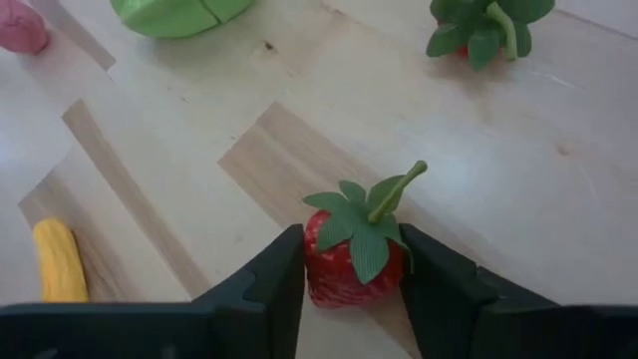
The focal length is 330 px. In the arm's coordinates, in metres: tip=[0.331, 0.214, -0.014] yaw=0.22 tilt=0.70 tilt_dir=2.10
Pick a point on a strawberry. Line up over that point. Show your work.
Strawberry: at (348, 262)
Spot straight below the gripper: (352, 236)
Offset right in the image: about 0.001 m
Offset up in the image: about -0.009 m
Image right, in the arm's axes = (cos(yaw), sin(yaw)) = (cos(0.22), sin(0.22)) = (0.976, 0.218)
Image up, in the arm's axes = (-sin(yaw), cos(yaw)) = (-0.218, 0.976)
Move = offset right * image right + offset up * image up = 0.001 * (0.976, 0.218) + (-0.009) * (-0.218, 0.976) = (0.003, -0.009) m
Goal = tip + move = (0.331, 0.214) + (0.003, -0.009) = (0.334, 0.205) m
Distance to move = sqrt(0.003^2 + (-0.009)^2) = 0.009 m
Already lined up (within 0.02 m)? 0.009 < 0.02, so yes
